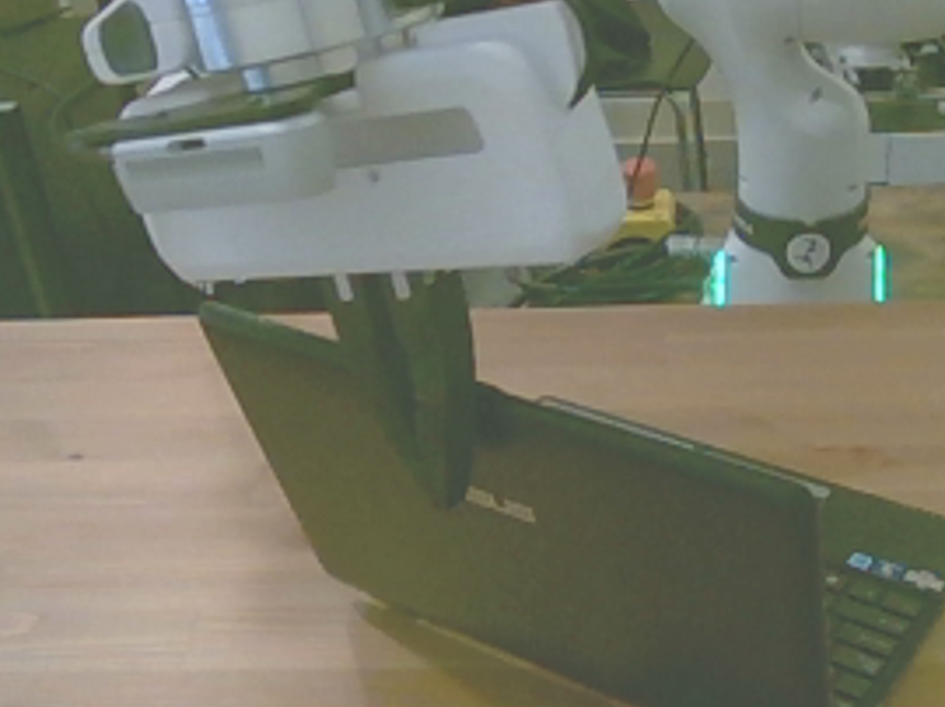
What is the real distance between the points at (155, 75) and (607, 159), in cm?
15.9
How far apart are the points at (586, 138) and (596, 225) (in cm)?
2.7
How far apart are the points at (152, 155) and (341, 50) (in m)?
0.106
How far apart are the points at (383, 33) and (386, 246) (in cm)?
7.2
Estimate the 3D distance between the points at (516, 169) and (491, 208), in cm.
1.7
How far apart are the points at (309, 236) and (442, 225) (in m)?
0.060
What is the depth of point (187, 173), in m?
0.500
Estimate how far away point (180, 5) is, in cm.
43.2
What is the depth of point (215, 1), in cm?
42.1
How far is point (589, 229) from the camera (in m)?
0.425
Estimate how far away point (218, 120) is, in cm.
47.7
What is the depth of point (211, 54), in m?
0.433
